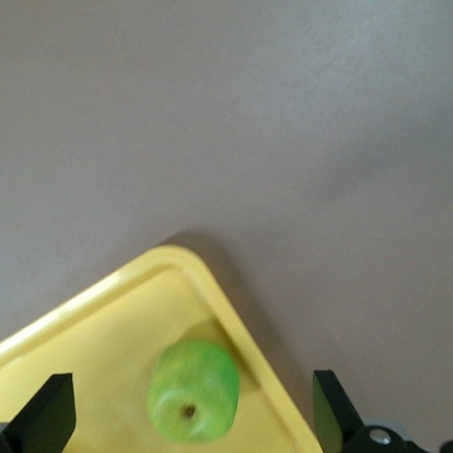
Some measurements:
To reach the apple located at (x=191, y=391), the hand has to go left.
Measured at the fingertips, my distance to the tray located at (x=83, y=367) is 0.255 metres.
Ignoring sideways offset, the apple located at (x=191, y=391) is ahead of the fingertips along the gripper's pointing direction by 0.140 metres.
On the wrist cam picture, the apple located at (x=191, y=391) is away from where the fingers aim, vertically, by 0.081 metres down.
